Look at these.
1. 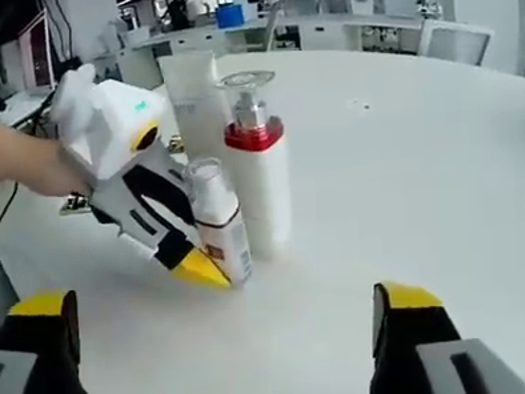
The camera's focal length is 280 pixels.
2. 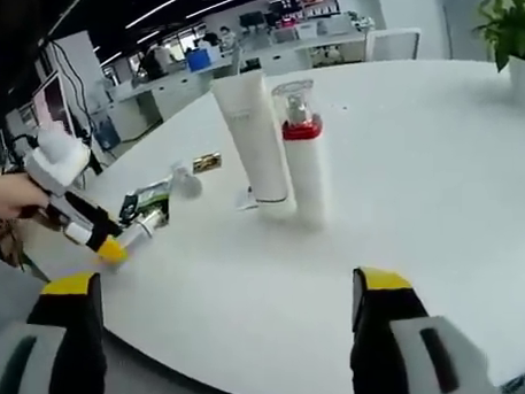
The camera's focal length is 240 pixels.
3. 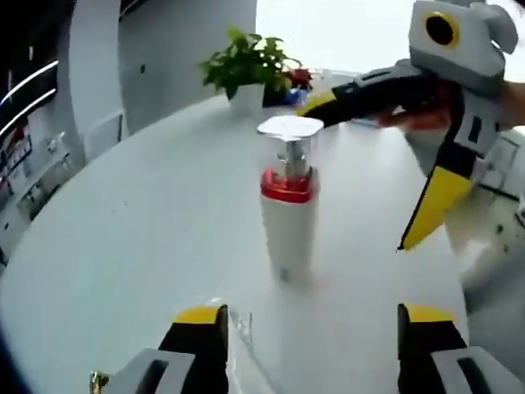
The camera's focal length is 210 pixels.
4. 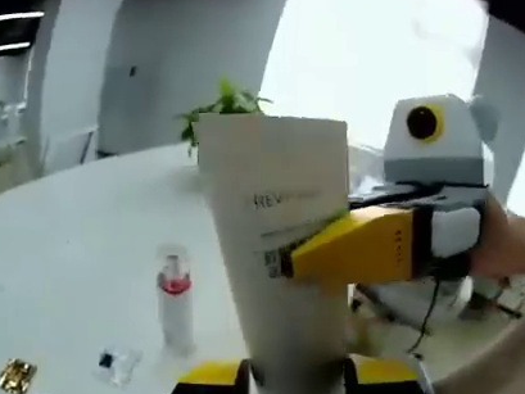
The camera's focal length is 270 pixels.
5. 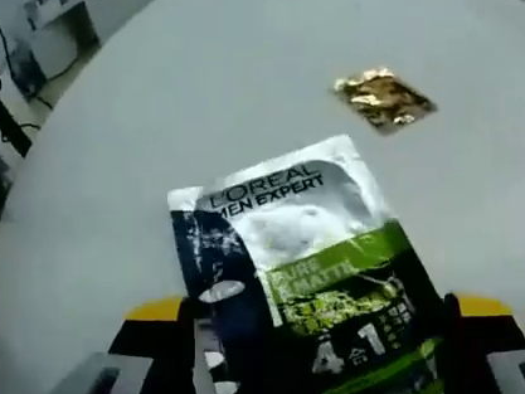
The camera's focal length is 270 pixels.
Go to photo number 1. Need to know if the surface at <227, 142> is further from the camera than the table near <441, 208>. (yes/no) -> no
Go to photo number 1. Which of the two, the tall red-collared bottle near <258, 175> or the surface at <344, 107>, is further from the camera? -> the surface at <344, 107>
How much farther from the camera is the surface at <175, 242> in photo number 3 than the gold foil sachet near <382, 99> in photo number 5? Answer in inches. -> 4.2 inches
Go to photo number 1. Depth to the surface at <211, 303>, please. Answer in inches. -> 9.3 inches
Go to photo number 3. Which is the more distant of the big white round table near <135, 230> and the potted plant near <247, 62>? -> the potted plant
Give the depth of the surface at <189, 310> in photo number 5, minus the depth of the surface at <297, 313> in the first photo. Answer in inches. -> -4.8 inches
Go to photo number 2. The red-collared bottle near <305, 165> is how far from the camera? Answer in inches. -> 9.5 inches
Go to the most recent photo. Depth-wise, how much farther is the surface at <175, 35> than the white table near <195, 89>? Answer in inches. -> 3.4 inches
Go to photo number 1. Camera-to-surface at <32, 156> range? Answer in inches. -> 7.0 inches
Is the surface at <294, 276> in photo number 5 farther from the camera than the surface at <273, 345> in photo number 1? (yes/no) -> no
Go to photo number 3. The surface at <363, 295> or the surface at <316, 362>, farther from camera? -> the surface at <363, 295>
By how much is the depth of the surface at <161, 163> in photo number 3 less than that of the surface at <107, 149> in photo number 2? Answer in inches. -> 115.1 inches
